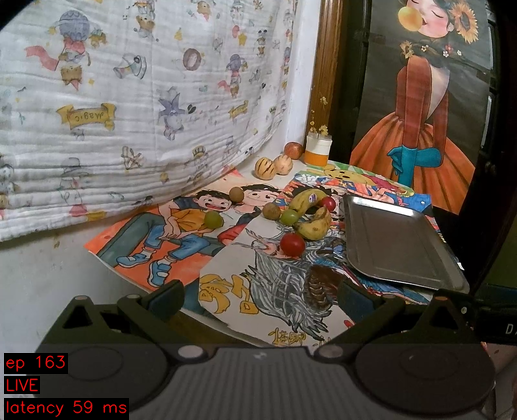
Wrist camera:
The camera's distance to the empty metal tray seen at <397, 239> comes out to 37.6cm.
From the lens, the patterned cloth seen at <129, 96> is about 21.6cm away.
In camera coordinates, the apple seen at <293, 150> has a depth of 77.1cm.
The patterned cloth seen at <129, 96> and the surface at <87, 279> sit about 21.6cm from each other.
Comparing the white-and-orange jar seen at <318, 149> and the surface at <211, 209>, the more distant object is the white-and-orange jar seen at <318, 149>.
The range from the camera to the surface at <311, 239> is 32.4cm.
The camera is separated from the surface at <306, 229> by 31.8cm.
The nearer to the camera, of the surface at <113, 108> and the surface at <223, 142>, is the surface at <113, 108>.
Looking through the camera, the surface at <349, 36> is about 73.7cm away.
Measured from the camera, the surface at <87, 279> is 21.8cm away.
